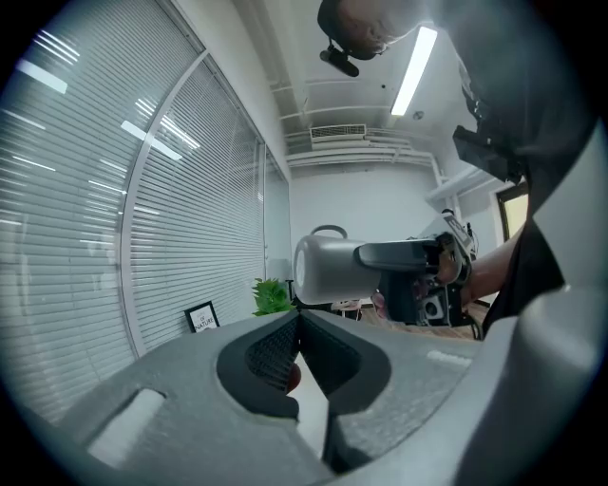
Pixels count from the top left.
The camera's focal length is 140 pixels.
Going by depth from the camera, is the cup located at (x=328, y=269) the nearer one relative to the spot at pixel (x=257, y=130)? yep
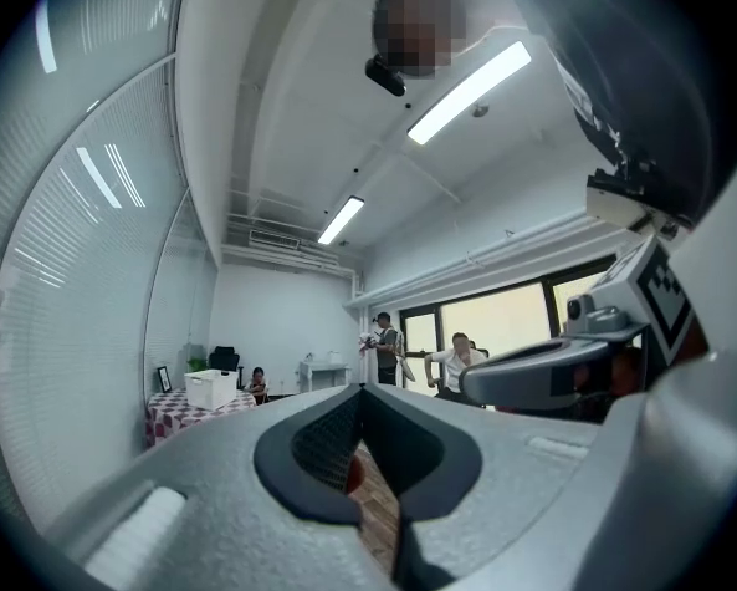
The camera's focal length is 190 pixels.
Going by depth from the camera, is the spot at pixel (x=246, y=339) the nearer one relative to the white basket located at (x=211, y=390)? nope
